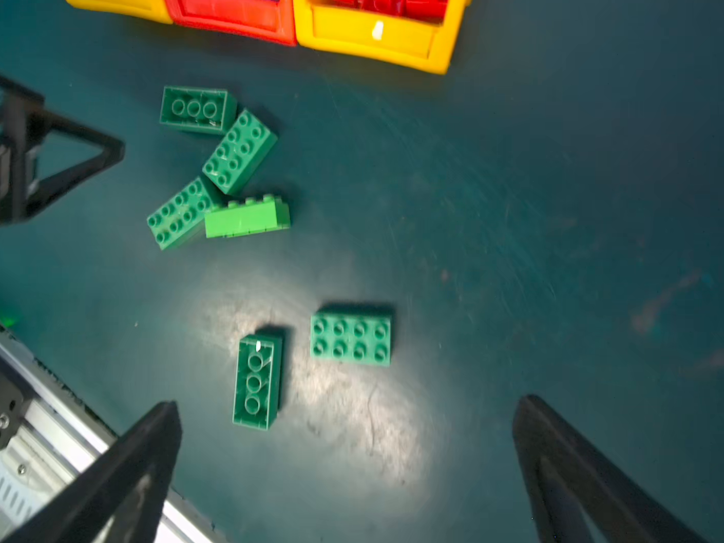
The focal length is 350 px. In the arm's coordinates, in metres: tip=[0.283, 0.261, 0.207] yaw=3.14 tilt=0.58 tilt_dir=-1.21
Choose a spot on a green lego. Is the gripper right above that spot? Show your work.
Green lego: at (248, 141)
Going straight down, the gripper lands at: (383, 309)
Gap right in the image ≈ -0.111 m
Gap up in the image ≈ 0.132 m
Image right, in the arm's axes = (cos(yaw), sin(yaw)) = (cos(3.14), sin(3.14)) = (-1.000, 0.002)
Image up, in the arm's axes = (-sin(yaw), cos(yaw)) = (-0.002, -1.000)
Move = gap right · image right + gap up · image up = -0.111 · (-1.000, 0.002) + 0.132 · (-0.002, -1.000) = (0.111, -0.132) m
Target = tip + move = (0.283, 0.261) + (0.111, -0.132) = (0.394, 0.129) m
Distance to move = √(0.111² + (-0.132)²) = 0.172 m
Lined up (within 0.02 m)? 0.172 ≥ 0.02, so no
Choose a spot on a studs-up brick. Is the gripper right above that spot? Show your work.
Studs-up brick: at (176, 218)
Going straight down, the gripper lands at: (383, 309)
Gap right in the image ≈ -0.184 m
Gap up in the image ≈ 0.073 m
Image right, in the arm's axes = (cos(yaw), sin(yaw)) = (cos(3.14), sin(3.14)) = (-1.000, 0.002)
Image up, in the arm's axes = (-sin(yaw), cos(yaw)) = (-0.002, -1.000)
Move = gap right · image right + gap up · image up = -0.184 · (-1.000, 0.002) + 0.073 · (-0.002, -1.000) = (0.184, -0.073) m
Target = tip + move = (0.283, 0.261) + (0.184, -0.073) = (0.467, 0.188) m
Distance to move = √(0.184² + (-0.073)²) = 0.198 m
Lined up (within 0.02 m)? 0.198 ≥ 0.02, so no
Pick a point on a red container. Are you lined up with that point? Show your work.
Red container: at (200, 6)
Going straight down, the gripper lands at: (383, 309)
Gap right in the image ≈ -0.147 m
Gap up in the image ≈ 0.238 m
Image right, in the arm's axes = (cos(yaw), sin(yaw)) = (cos(3.14), sin(3.14)) = (-1.000, 0.002)
Image up, in the arm's axes = (-sin(yaw), cos(yaw)) = (-0.002, -1.000)
Move = gap right · image right + gap up · image up = -0.147 · (-1.000, 0.002) + 0.238 · (-0.002, -1.000) = (0.147, -0.238) m
Target = tip + move = (0.283, 0.261) + (0.147, -0.238) = (0.430, 0.023) m
Distance to move = √(0.147² + (-0.238)²) = 0.280 m
Lined up (within 0.02 m)? 0.280 ≥ 0.02, so no
